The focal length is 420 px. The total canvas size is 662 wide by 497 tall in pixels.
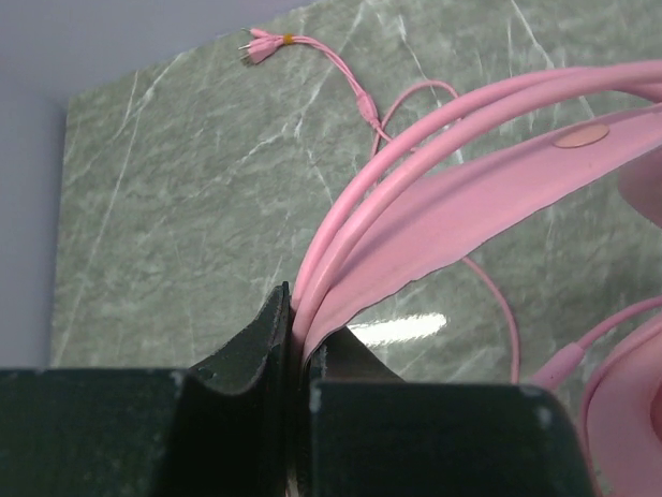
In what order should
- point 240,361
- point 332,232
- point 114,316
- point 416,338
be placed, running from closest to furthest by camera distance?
1. point 240,361
2. point 332,232
3. point 416,338
4. point 114,316

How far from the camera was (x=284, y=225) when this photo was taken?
0.410 metres

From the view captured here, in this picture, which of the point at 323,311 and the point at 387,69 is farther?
the point at 387,69

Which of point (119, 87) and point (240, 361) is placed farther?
point (119, 87)

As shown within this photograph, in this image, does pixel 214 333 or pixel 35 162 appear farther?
pixel 35 162

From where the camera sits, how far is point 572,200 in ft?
1.100

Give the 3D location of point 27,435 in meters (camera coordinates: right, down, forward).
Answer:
(-0.024, 0.014, 0.032)

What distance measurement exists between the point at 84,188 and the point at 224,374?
528 millimetres

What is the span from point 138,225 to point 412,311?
316 mm

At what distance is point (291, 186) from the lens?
418 millimetres

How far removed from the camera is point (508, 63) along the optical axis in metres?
0.379

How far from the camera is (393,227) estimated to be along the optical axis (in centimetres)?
10.1

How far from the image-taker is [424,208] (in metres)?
0.099

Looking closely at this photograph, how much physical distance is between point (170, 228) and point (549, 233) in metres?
0.368

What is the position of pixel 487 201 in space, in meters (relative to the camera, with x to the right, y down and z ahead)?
(0.034, -0.010, 0.091)

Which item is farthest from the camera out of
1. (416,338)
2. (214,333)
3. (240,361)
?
(214,333)

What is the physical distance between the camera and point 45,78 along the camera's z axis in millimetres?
530

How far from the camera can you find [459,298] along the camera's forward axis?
344 mm

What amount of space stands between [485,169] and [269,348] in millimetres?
64

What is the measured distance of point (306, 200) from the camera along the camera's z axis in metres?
0.409

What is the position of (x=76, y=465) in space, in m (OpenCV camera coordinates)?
(-0.019, 0.016, 0.031)

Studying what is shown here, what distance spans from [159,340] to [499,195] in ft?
1.339

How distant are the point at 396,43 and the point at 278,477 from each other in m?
0.430
